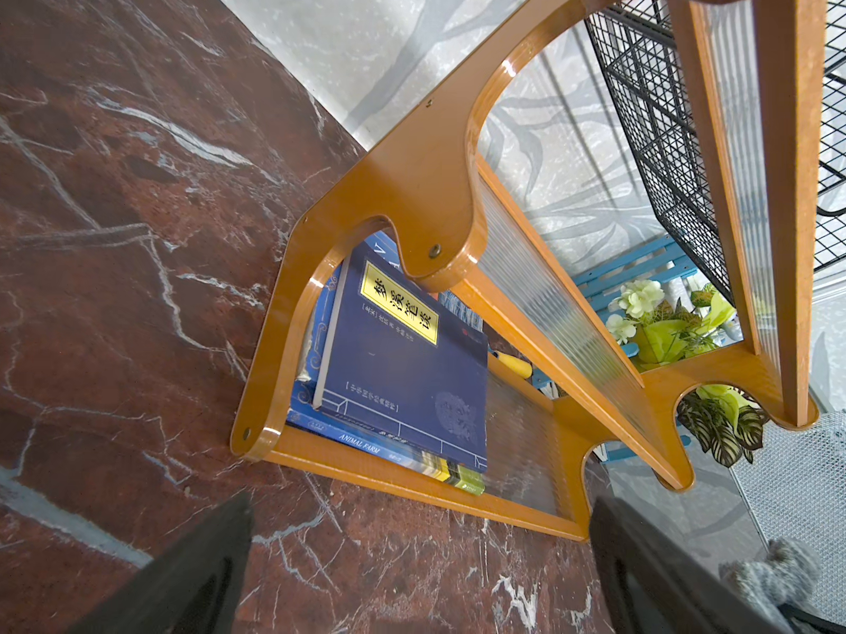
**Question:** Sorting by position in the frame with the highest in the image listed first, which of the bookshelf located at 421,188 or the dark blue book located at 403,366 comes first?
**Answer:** the bookshelf

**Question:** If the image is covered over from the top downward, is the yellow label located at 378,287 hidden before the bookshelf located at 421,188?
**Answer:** no

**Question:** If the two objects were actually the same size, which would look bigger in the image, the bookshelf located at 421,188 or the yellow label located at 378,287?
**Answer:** the bookshelf

